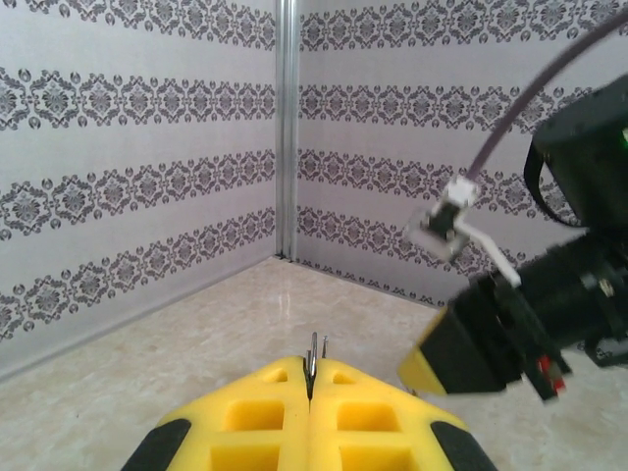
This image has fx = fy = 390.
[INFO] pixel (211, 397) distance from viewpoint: 7.2 centimeters
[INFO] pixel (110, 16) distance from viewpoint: 53.0 centimeters
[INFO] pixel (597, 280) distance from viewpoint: 21.6 centimeters
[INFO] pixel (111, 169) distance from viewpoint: 57.8 centimeters
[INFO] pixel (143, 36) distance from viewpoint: 57.4 centimeters
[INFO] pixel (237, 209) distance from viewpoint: 81.8 centimeters
